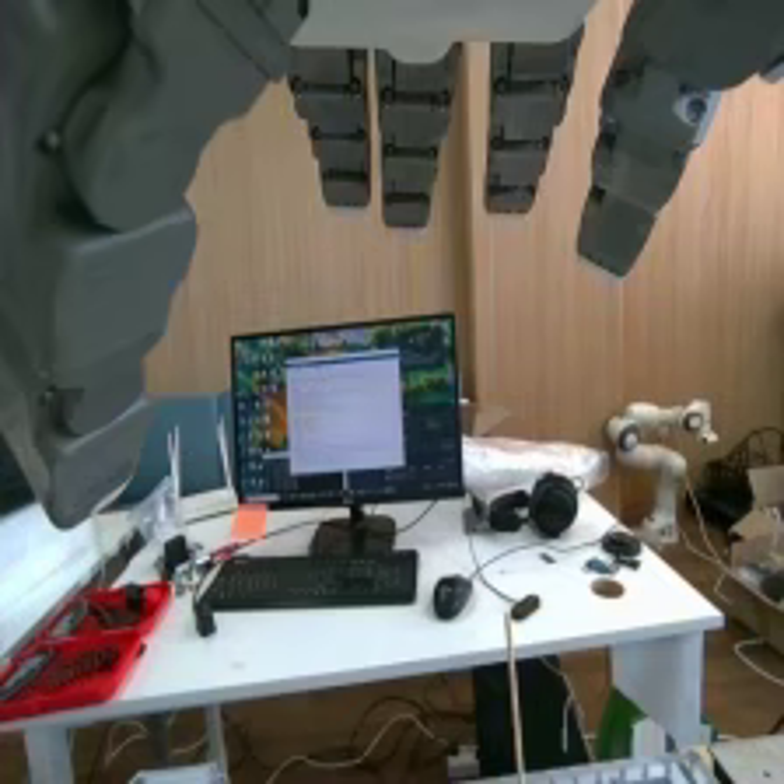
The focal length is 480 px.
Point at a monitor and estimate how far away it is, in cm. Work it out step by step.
Location: (355, 418)
Opposite edges: (237, 441), (461, 430)
Size in pixels = sqrt((461 - 237)**2 + (441 - 430)**2) = 224 px
Actual size ~ 53.7 cm
Depth = focal length * actual size / size in pixels = 480 * 53.7 / 224 = 115.1 cm
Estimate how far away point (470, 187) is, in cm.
259.6
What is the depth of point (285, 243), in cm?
273.3
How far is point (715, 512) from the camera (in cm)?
277.1
